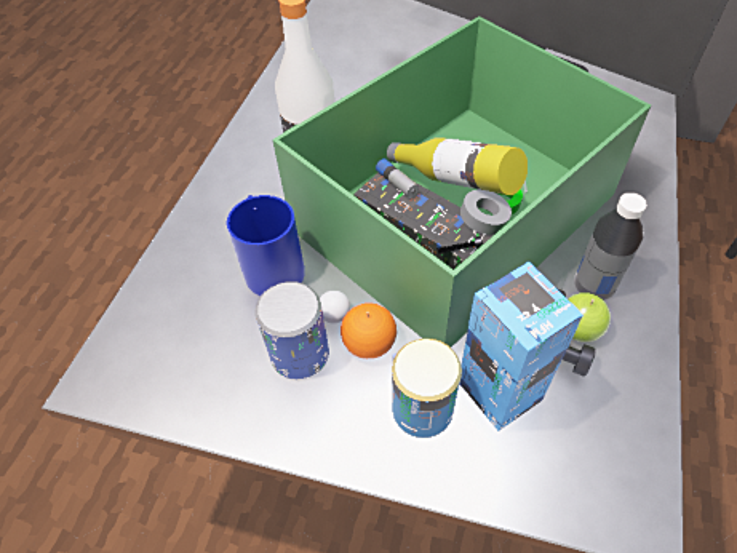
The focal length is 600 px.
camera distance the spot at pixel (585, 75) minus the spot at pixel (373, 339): 0.111 m
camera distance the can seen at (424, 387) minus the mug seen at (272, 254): -0.137 m
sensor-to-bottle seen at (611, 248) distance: 0.714 m
